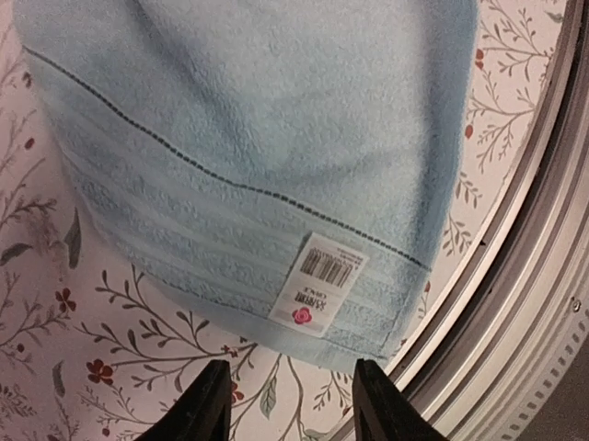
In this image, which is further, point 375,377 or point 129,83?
point 129,83

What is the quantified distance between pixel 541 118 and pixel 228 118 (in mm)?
206

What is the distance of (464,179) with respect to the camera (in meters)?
0.152

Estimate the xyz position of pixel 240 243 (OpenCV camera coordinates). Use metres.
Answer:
(-0.024, 0.013, 0.144)

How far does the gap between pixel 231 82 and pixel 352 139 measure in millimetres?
64

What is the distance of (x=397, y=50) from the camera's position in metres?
0.144

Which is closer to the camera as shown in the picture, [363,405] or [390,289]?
[363,405]

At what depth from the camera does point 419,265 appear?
15.3 centimetres

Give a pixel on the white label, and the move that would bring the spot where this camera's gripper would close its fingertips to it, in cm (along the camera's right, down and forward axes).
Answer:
(317, 285), offset (1.2, -1.8, 5.5)

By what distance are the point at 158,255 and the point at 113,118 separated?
72mm

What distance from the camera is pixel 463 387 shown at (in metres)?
0.162

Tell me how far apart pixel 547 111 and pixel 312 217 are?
188mm

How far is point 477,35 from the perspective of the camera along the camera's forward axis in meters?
0.147

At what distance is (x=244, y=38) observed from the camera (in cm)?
13.7

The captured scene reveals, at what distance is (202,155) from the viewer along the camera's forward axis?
0.140 meters

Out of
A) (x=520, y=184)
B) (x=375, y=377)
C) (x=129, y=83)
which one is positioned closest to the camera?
(x=375, y=377)

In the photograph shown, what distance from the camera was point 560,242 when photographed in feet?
0.529

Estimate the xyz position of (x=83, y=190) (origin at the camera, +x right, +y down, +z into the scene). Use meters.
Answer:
(-0.106, -0.013, 0.136)
